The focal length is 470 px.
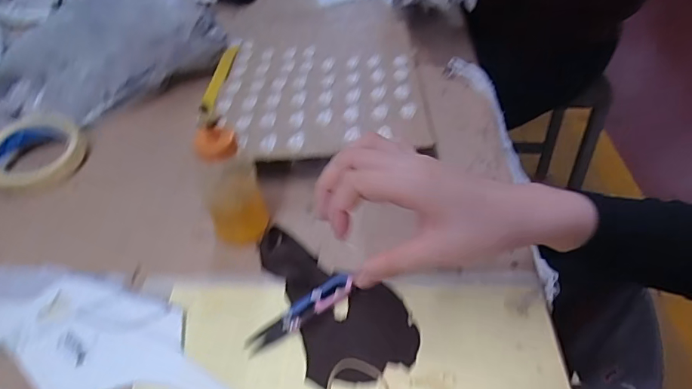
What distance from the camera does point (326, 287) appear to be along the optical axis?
390mm

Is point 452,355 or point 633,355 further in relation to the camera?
point 633,355

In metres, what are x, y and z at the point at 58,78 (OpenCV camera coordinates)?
(-0.367, -0.149, 0.613)

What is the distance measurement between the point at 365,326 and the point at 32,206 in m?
0.390

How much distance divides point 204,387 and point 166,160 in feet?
0.928

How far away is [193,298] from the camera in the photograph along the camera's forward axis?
1.316 feet

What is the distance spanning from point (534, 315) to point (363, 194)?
0.191 meters

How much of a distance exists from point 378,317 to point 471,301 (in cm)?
7.7

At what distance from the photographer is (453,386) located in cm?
33.5

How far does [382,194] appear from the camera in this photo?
278 mm

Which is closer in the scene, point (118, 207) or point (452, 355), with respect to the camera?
point (452, 355)

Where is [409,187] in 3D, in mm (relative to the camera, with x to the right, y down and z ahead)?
(38, -4, 280)

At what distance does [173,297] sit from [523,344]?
0.930 feet

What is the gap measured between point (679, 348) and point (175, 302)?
1085 mm

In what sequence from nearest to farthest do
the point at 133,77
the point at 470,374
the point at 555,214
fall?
the point at 555,214 < the point at 470,374 < the point at 133,77

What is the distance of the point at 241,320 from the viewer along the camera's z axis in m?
0.388

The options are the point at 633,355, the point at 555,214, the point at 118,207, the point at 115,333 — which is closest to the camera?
the point at 555,214

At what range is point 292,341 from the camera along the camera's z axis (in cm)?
36.8

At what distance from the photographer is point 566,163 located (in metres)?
1.491

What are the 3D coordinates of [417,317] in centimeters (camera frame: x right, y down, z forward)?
(5.7, 9.8, 37.3)

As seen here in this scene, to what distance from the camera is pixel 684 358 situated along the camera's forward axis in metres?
0.989

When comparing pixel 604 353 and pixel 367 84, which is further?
pixel 604 353

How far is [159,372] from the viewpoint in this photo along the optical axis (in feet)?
1.169
